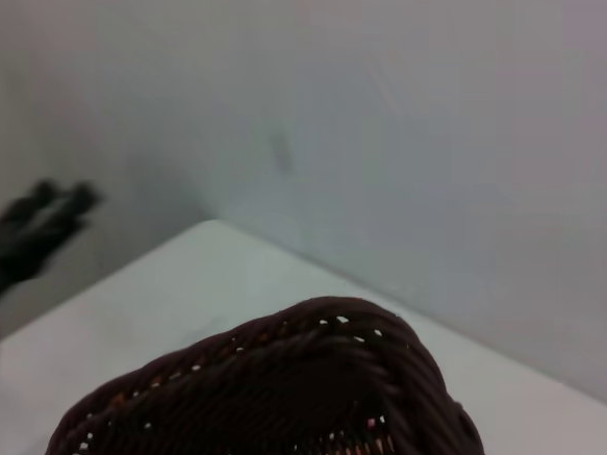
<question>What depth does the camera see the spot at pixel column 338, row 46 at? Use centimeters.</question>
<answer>50.1</answer>
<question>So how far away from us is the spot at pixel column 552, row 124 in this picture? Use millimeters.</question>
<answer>401</answer>
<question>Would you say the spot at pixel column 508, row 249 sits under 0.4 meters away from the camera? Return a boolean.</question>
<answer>false</answer>
